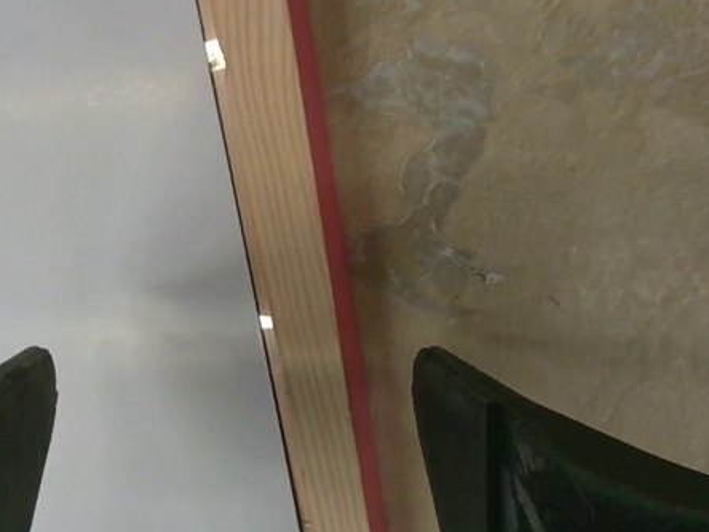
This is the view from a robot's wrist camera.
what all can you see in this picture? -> wooden strip with a red side, smooth grey surface, stained brown surface, two dark gripper fingers
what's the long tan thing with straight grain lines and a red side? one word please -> plank
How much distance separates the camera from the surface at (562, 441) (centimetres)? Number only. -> 10
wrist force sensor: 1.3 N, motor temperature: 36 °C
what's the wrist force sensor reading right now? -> the wrist force sensor reads 1.3 N.
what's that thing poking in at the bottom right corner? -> it's one of the gripper's dark fingers.
